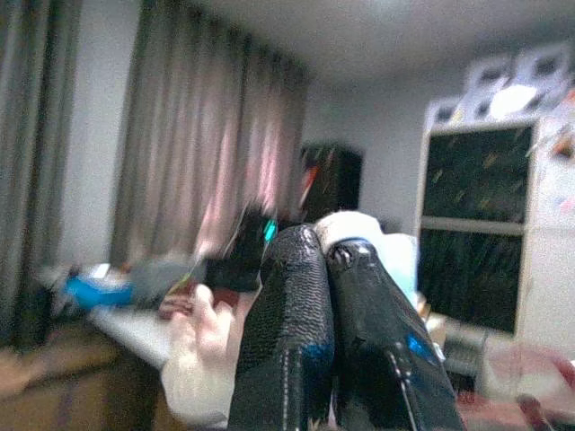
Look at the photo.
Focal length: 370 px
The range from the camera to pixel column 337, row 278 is 75 mm.
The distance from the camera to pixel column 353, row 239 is 90 mm.
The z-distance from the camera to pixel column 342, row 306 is 68 mm.
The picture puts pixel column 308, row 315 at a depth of 64 mm.
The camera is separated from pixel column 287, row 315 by 63 mm.
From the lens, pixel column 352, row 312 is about 66 mm away.
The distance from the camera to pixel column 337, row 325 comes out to 67 mm.
